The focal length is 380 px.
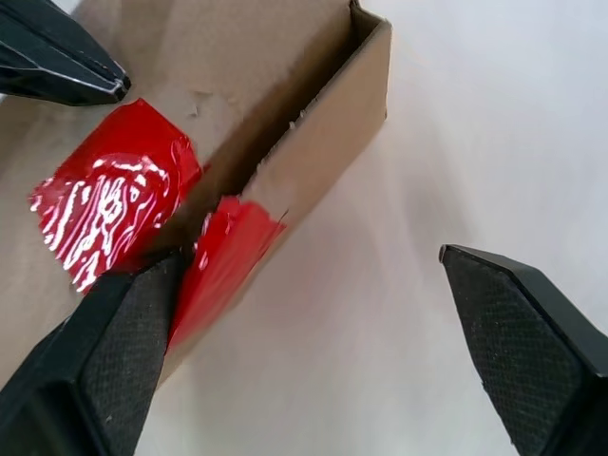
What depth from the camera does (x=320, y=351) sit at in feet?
0.45

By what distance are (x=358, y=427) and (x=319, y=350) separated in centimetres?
2.8

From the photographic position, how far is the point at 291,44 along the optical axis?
3.74 inches

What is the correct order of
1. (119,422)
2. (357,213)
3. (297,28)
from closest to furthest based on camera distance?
1. (119,422)
2. (297,28)
3. (357,213)

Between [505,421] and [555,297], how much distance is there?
2.7 centimetres

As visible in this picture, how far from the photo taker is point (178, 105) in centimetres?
9.9

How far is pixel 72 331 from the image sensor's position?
2.38 inches

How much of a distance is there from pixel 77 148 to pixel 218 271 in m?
0.05

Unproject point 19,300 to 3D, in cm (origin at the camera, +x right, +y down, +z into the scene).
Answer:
(-7.5, 2.0, 9.9)

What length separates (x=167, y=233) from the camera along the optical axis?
9.5 cm

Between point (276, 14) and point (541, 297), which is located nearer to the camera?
point (541, 297)

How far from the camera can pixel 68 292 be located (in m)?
0.10

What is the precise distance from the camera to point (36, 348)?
0.196ft

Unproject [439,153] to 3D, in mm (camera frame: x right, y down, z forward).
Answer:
(52, -27, 140)

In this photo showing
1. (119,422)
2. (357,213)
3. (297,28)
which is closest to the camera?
(119,422)

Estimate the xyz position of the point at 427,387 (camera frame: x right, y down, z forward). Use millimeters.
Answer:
(42, 52, 120)

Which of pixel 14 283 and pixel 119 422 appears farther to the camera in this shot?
pixel 14 283

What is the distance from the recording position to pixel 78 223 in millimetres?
96

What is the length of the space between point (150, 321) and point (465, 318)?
7.3cm

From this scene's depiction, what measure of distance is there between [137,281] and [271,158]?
0.04 m

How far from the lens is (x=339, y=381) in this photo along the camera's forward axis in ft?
0.43

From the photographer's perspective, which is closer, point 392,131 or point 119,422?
point 119,422
